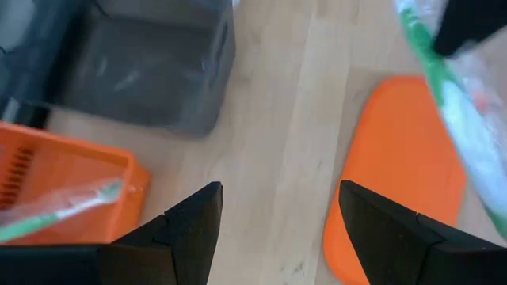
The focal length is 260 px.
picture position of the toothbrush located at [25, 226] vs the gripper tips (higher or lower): lower
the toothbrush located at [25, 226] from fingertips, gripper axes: 19.8 cm to the left / 7.8 cm down / 7.5 cm forward
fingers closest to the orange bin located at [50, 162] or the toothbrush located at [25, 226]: the toothbrush
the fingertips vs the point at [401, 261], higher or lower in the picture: higher
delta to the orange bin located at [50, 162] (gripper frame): 21.8 cm to the left / 4.9 cm down / 13.8 cm forward
